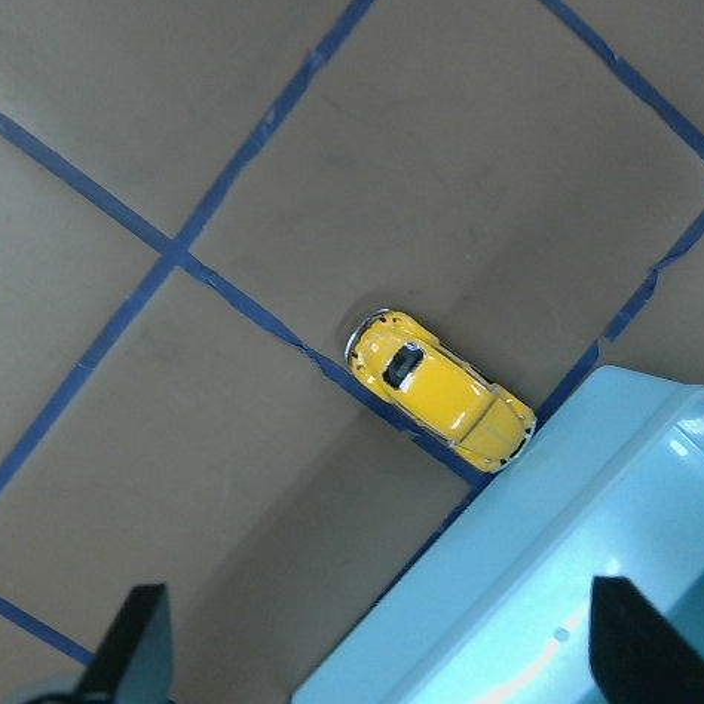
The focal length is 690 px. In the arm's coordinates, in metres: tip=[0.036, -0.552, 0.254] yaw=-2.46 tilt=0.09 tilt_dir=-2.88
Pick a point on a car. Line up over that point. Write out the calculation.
Car: at (395, 355)
Where the gripper would land: (308, 388)
Gap right in the image: about 0.047 m
Gap up in the image: about 0.023 m
Image right, in the arm's axes = (cos(yaw), sin(yaw)) = (cos(-2.46), sin(-2.46)) = (-0.777, -0.630)
Image up, in the arm's axes = (-sin(yaw), cos(yaw)) = (0.630, -0.777)
Move = gap right * image right + gap up * image up = 0.047 * (-0.777, -0.630) + 0.023 * (0.630, -0.777) = (-0.022, -0.047) m
New position = tip + move = (0.036, -0.552) + (-0.022, -0.047) = (0.014, -0.599) m
Distance to move = sqrt((-0.022)^2 + (-0.047)^2) = 0.052 m
Lined up before the move (within 0.02 m)? 0.052 >= 0.02, so no
